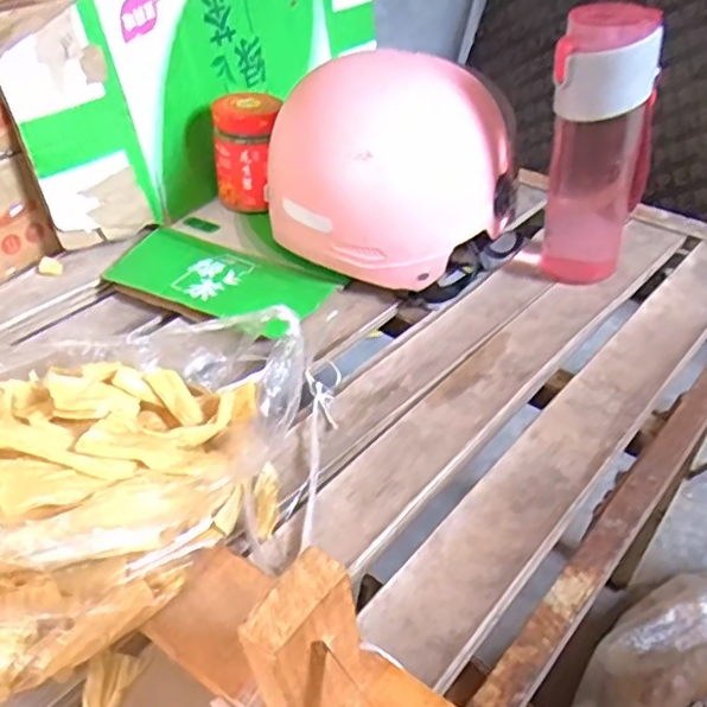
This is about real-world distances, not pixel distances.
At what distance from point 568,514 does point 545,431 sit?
6.7 centimetres

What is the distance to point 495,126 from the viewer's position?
23.75 inches

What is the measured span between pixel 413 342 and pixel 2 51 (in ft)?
1.307

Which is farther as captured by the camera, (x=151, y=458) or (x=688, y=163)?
(x=688, y=163)

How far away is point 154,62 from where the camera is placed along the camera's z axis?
65.6 centimetres

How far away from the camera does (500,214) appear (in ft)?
2.072

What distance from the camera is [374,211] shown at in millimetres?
569

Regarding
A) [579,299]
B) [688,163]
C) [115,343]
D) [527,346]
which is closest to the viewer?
[115,343]

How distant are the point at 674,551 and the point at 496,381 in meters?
0.550

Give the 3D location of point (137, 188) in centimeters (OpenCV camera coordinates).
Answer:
(-20.7, -15.8, 66.2)

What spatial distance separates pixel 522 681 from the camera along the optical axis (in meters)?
0.356

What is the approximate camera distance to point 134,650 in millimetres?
372

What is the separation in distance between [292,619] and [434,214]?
0.410 metres

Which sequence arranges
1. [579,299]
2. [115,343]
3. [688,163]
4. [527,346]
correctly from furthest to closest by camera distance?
[688,163]
[579,299]
[527,346]
[115,343]

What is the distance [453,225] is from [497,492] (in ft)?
0.819

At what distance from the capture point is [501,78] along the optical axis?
1.621m

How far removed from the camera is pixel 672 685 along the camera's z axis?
0.614 m

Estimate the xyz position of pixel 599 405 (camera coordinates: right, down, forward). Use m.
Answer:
(0.182, 0.038, 0.513)

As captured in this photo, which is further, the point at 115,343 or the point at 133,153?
the point at 133,153

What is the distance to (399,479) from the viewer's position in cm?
45.3

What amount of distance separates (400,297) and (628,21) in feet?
0.894

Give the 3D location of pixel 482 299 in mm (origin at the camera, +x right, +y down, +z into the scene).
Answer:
(115, -48, 617)
